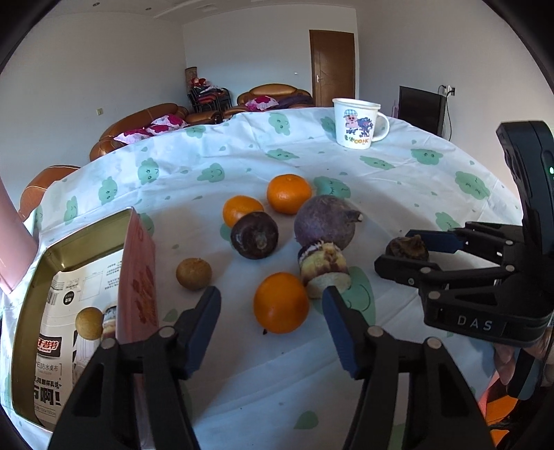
Q: Which is at a greater distance from the camera, the small dark fruit at (255, 235) or the orange at (281, 302)?
A: the orange B: the small dark fruit
A: B: the small dark fruit
Q: Determine whether the small brown fruit at (194, 273) or the spot at (281, 84) is closer to the camera.
A: the spot at (281, 84) B: the small brown fruit at (194, 273)
A: B: the small brown fruit at (194, 273)
Q: Distance of the spot at (312, 243) from the lens?
A: 4.8 cm B: 8.3 cm C: 14.4 cm D: 25.1 cm
A: C: 14.4 cm
Q: Do you think the spot at (222, 87) or the pink tin at (137, 263) is closer to the camera?
A: the spot at (222, 87) B: the pink tin at (137, 263)
A: B: the pink tin at (137, 263)
Q: Camera-wise, the spot at (121, 120) or the spot at (240, 100), which is closer?
A: the spot at (240, 100) B: the spot at (121, 120)
A: B: the spot at (121, 120)
